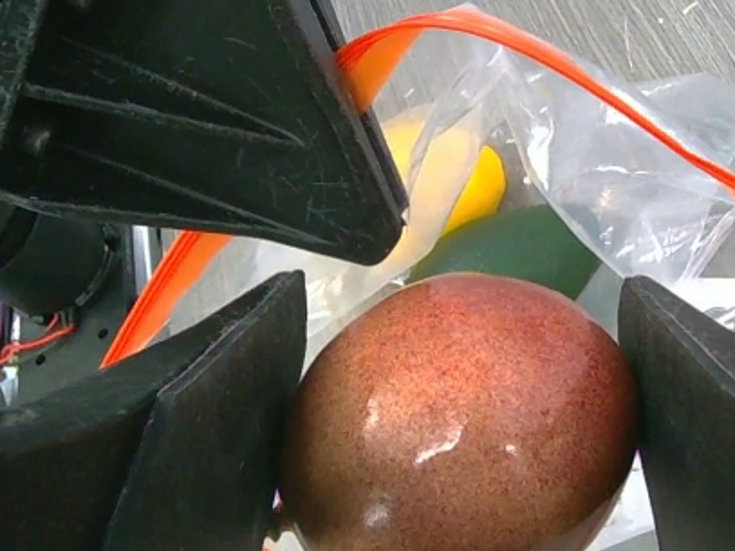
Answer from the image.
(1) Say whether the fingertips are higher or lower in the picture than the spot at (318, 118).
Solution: lower
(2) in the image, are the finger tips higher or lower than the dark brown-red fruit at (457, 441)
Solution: higher
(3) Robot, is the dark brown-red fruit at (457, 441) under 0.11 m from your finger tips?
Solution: yes
